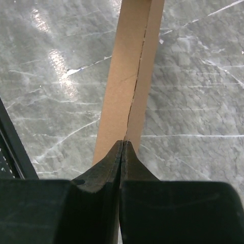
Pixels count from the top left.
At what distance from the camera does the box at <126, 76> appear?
6.1 in.

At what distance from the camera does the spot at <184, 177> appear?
12.2 in.

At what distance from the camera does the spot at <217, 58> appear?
11.3 in.

